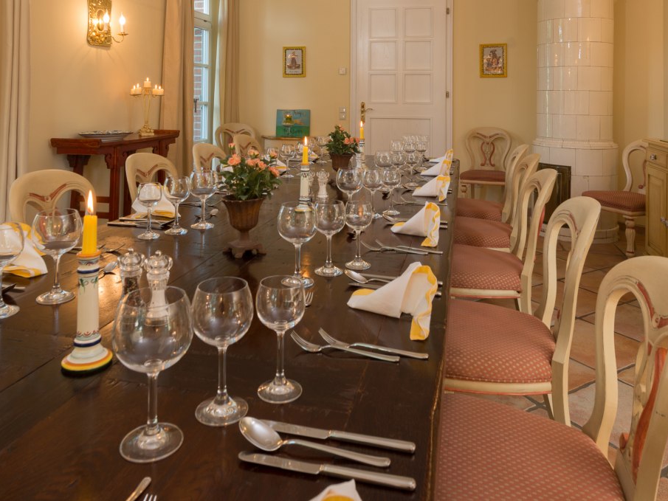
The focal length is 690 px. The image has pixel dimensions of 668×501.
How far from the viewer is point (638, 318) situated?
3.83 meters

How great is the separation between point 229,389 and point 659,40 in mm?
6054

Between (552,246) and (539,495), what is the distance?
50.8 inches

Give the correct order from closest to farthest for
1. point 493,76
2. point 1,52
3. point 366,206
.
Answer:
point 366,206, point 1,52, point 493,76

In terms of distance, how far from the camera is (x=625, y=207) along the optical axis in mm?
5201

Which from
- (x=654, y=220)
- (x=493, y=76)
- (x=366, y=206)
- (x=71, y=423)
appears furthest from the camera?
(x=493, y=76)

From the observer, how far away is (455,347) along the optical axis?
1.81 metres

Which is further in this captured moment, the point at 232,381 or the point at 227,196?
the point at 227,196

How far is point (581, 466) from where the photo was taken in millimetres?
1280

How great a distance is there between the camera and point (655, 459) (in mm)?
1139

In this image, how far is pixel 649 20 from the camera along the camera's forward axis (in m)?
6.03

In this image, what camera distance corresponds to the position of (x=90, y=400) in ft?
3.36

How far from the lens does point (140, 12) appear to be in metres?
5.60

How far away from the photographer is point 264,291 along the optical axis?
1.07 meters

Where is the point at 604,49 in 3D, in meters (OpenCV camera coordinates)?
(2.33, -1.73, 5.98)

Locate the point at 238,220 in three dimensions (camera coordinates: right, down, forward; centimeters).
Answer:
(-27, -9, 199)

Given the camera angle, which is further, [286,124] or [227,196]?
[286,124]

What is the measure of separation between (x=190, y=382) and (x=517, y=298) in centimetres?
202

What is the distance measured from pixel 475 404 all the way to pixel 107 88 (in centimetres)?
450

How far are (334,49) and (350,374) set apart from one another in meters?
6.86

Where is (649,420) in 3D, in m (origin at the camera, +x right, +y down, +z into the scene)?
(0.54, 0.29, 1.18)

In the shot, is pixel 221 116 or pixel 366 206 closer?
pixel 366 206

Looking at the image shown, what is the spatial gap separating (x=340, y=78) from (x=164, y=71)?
2268 millimetres
